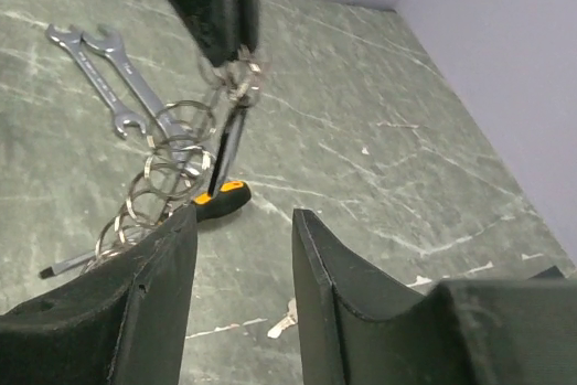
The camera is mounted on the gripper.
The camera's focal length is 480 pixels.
Is the screwdriver at pixel (233, 196) less than 20 inches away from the gripper tips or not?
A) Yes
B) No
A)
